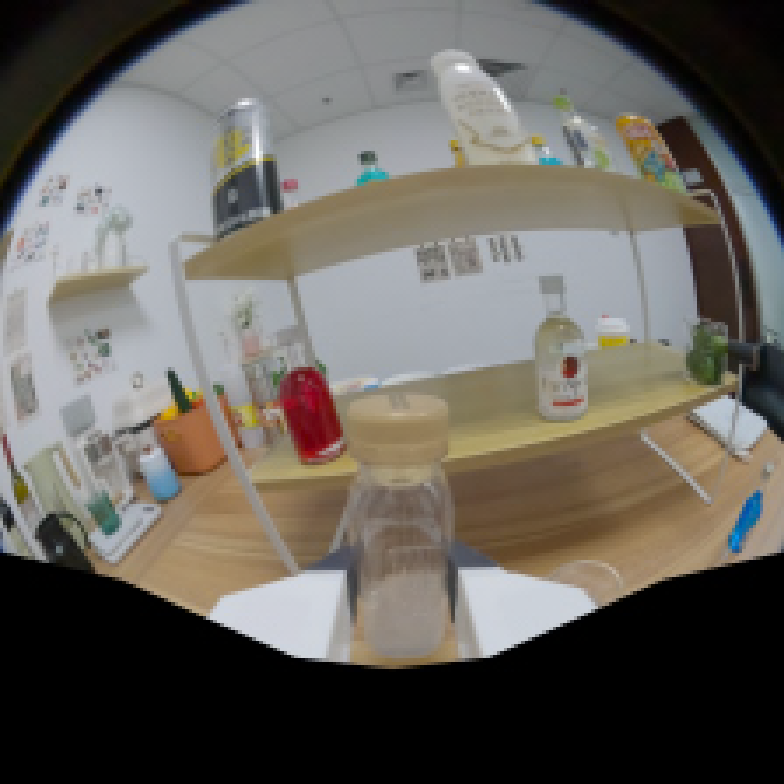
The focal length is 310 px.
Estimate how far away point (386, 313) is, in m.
1.98
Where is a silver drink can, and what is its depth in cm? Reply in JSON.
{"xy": [246, 190], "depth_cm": 15.4}
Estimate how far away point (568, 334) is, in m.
0.17
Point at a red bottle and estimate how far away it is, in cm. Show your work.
Pixel: (306, 397)
Endpoints: (296, 368), (324, 459)
Apparent size = √((324 − 296)² + (459 − 368)²) = 95 px
True size ≈ 6.8 cm
Distance from the camera = focal length × true size / apparent size = 310 × 6.8 / 95 = 22.2 cm
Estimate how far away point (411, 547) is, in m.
0.09
